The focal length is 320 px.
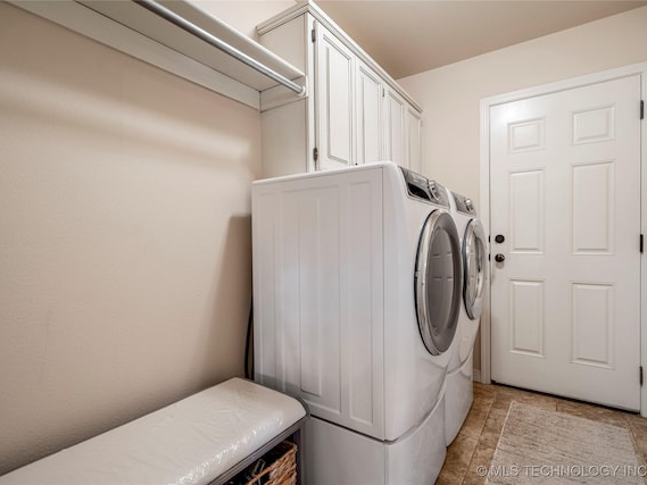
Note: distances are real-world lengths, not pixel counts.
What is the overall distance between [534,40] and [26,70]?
9.90 ft

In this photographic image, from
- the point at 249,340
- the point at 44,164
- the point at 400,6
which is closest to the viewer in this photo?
the point at 44,164

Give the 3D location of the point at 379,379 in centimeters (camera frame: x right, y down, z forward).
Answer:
(19, 47, 111)

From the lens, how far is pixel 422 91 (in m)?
2.86

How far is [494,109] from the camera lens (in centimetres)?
255

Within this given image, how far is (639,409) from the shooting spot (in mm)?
2083

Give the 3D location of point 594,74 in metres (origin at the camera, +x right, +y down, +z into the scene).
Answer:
(1.85, -1.15, 2.21)

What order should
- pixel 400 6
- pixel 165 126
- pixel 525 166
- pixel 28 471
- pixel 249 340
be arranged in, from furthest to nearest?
1. pixel 525 166
2. pixel 400 6
3. pixel 249 340
4. pixel 165 126
5. pixel 28 471

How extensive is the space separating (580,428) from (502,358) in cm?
65

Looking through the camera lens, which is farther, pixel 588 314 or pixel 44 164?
pixel 588 314

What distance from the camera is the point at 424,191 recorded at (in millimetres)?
1254

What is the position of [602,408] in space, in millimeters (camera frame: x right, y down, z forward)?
(1868, 1114, 2173)

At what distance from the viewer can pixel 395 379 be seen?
3.55 ft

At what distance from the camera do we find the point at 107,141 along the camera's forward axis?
1.11 meters

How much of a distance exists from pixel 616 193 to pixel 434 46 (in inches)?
64.5

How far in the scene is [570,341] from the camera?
2299 millimetres

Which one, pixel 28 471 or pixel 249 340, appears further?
pixel 249 340

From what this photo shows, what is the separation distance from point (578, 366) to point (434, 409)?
1.59 meters

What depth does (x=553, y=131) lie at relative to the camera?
7.69 feet

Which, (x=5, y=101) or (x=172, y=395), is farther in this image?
(x=172, y=395)

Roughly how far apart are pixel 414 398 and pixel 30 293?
4.23 feet

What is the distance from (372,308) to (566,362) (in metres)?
2.05

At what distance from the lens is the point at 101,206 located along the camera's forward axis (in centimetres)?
110
